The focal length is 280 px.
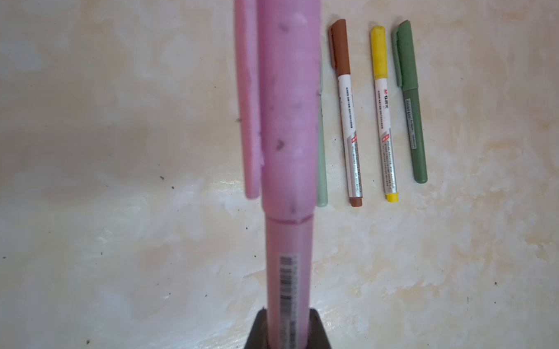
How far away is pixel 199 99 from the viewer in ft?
0.62

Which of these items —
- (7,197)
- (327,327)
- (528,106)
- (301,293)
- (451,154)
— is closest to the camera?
(301,293)

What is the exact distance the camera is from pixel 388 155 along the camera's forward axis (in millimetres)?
235

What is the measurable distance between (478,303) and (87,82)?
38.5cm

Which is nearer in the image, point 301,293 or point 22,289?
point 301,293

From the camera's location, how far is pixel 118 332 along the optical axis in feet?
0.56

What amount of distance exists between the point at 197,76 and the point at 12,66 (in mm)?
98

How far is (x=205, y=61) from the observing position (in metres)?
0.19

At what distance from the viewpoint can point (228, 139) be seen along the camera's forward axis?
19.5 cm

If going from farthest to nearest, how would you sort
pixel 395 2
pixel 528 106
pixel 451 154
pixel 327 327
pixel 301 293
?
pixel 528 106 > pixel 451 154 > pixel 395 2 > pixel 327 327 > pixel 301 293

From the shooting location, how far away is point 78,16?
0.16 metres

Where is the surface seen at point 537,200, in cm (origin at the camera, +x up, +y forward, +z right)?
(-2.8, 32.6, 31.1)

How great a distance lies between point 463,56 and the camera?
28.3cm

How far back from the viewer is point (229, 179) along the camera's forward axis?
19.5cm

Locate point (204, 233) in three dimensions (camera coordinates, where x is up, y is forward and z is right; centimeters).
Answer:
(-3.7, 18.9, -5.1)

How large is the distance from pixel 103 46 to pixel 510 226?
0.41 meters

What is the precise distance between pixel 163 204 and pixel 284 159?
0.483 feet

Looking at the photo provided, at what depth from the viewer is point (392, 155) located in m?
0.24

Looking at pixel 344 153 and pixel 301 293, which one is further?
pixel 344 153

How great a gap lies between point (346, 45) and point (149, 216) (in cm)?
18.8

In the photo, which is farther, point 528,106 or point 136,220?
point 528,106

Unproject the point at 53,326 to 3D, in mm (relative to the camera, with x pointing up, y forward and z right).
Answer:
(-79, 160, -126)

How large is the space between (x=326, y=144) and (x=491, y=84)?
224mm
